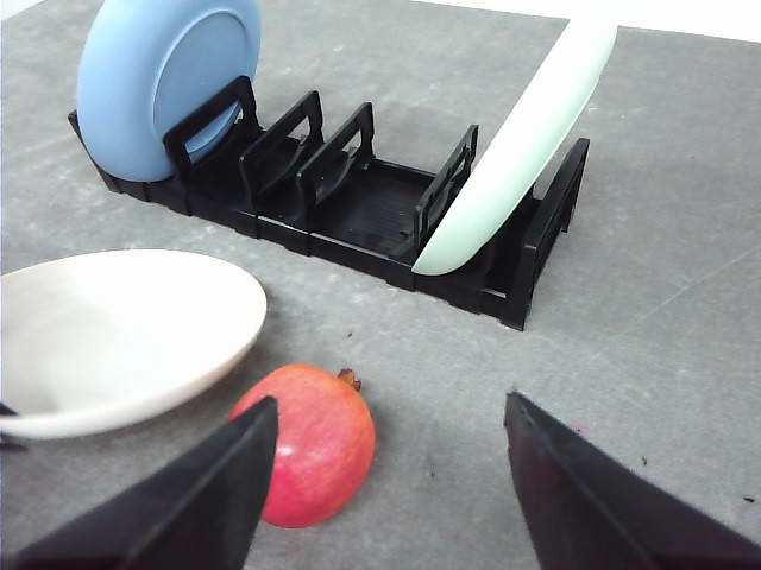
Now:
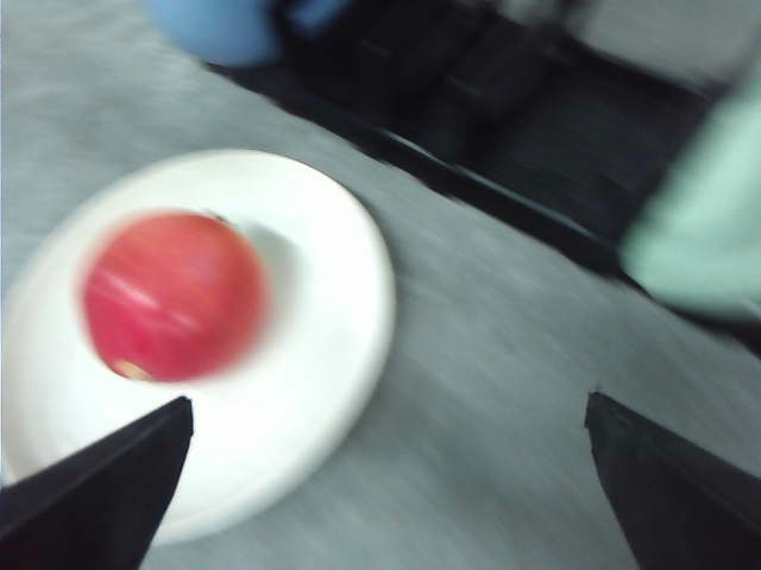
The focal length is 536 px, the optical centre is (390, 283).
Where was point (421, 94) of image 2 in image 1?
[280, 193]
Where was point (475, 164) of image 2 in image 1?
[320, 230]
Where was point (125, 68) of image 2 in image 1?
[41, 194]
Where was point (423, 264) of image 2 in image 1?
[292, 297]
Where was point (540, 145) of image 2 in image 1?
[362, 218]
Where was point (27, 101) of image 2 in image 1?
out of view
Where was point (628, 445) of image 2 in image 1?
on the gripper
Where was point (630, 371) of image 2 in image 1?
[428, 338]
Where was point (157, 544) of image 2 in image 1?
on the gripper
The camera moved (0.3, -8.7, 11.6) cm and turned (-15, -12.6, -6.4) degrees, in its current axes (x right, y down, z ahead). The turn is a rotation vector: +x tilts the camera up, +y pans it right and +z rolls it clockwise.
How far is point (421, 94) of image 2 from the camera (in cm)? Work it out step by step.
Same point in image 1: (280, 193)
Lens distortion: small
With the camera's turn undone = (280, 193) rotated by (15, 12.6, 6.4) degrees = (415, 35)
Parallax in y = 35 − 94 = -59 px
Pixels from centre = 35 − 283 = -248 px
Depth = (focal length × move down − pixels from centre × move ahead) / parallax = (536 × (-8.7) − (-248) × 11.6) / (-59) = (-4663.2 − (-2876.8)) / (-59) = -1786.4 / (-59) = 30.3 cm
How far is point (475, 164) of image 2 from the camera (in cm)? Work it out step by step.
Same point in image 1: (320, 230)
Lens distortion: small
With the camera's turn undone = (320, 230) rotated by (15, 12.6, 6.4) degrees = (453, 80)
Parallax in y = 80 − 164 = -84 px
Pixels from centre = 80 − 283 = -203 px
Depth = (focal length × move down − pixels from centre × move ahead) / parallax = (536 × (-8.7) − (-203) × 11.6) / (-84) = (-4663.2 − (-2354.8)) / (-84) = -2308.4 / (-84) = 27.5 cm
